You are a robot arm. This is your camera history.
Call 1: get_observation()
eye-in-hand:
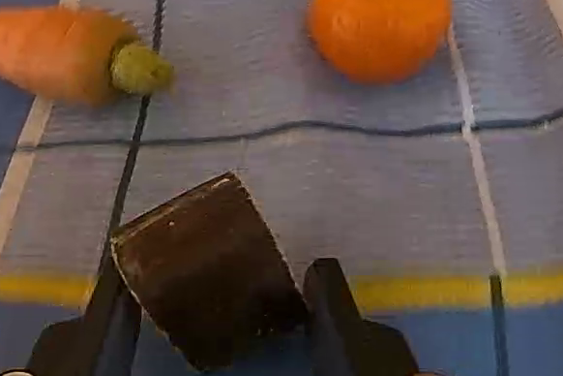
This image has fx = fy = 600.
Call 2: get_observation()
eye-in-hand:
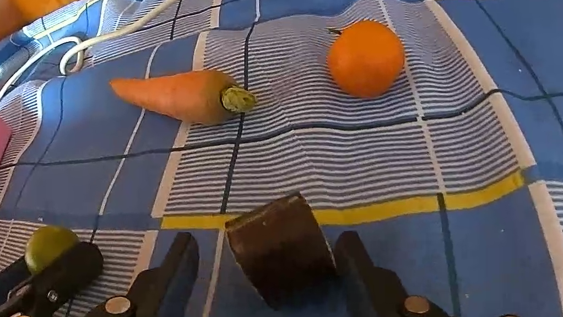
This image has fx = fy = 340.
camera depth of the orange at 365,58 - 0.148 m
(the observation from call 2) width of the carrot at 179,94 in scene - 0.029 m
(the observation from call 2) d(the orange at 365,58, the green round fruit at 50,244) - 0.177 m
